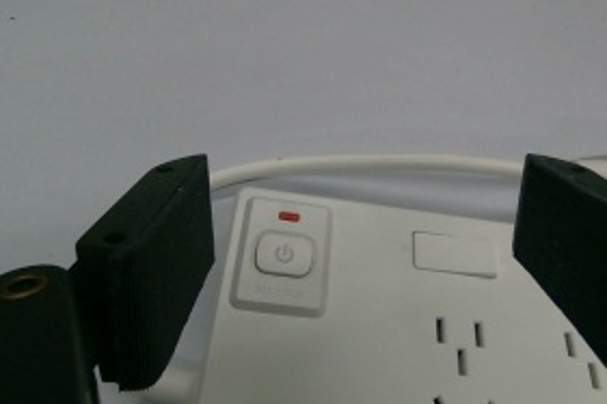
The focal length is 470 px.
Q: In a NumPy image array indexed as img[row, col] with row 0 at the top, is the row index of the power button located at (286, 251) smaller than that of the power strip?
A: yes
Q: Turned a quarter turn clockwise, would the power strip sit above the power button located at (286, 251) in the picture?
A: no
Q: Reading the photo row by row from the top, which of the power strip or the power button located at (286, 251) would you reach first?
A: the power button
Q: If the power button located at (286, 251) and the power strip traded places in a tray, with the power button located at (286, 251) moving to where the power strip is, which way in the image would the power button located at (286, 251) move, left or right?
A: right
